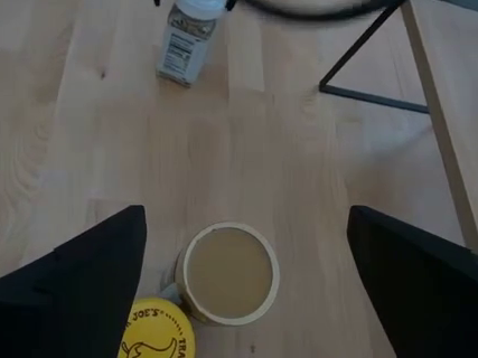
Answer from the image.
### Is the yellow-lidded jar at column 156, row 330 left or right of the fingertips from this viewpoint?
(a) right (b) left
(b)

### To reach the yellow-lidded jar at column 156, row 330, does the tan-lidded jar at column 232, row 274 need to go left or right, judging by the image?
(a) right (b) left
(b)

### Where is the yellow-lidded jar at column 156, row 330 vertically in the frame compared to the tan-lidded jar at column 232, row 274, up or down?
(a) up (b) down
(b)

